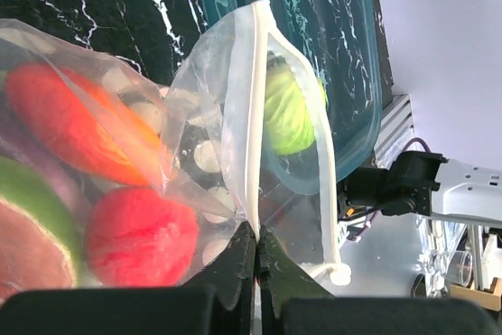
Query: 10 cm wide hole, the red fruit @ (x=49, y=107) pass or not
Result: yes
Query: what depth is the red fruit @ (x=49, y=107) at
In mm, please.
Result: 212 mm
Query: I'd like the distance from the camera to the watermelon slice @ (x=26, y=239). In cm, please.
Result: 20.3 cm
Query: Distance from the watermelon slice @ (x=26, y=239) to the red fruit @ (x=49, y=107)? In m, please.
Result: 0.080 m
